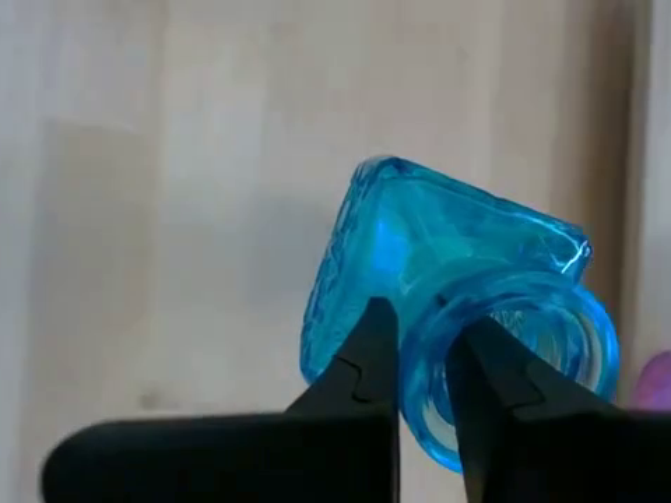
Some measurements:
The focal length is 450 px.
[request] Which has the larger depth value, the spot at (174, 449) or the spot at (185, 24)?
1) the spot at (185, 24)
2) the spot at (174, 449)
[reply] 1
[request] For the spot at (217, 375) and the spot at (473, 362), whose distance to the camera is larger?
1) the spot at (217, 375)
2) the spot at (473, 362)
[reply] 1
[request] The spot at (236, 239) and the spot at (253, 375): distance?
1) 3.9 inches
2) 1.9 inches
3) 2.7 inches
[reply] 3
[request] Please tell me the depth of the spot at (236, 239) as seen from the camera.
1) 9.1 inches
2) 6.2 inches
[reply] 1
